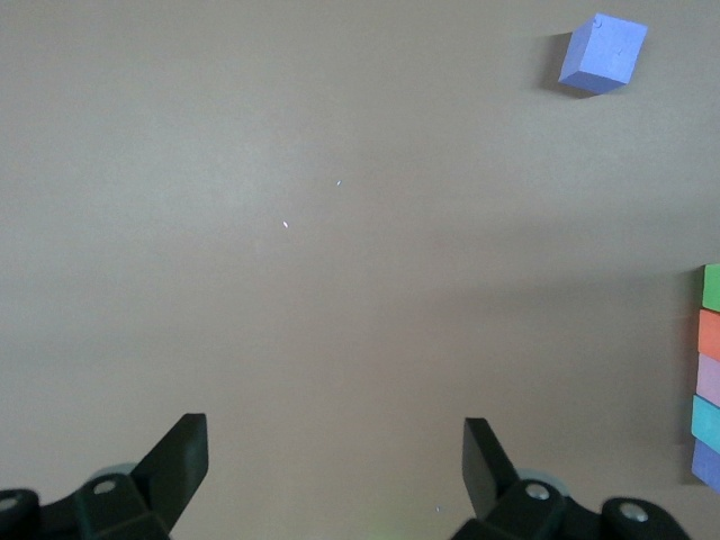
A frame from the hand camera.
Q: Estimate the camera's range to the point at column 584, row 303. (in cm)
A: It's roughly 59.9 cm from the lens.
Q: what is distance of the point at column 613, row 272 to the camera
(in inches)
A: I'd estimate 23.3 in.
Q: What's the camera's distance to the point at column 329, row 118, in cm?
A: Close to 55.9 cm.
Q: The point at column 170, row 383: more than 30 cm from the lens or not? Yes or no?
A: Yes.
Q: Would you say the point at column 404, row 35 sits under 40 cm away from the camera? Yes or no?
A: No.
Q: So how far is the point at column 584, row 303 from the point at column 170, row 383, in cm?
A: That's roughly 59.7 cm.
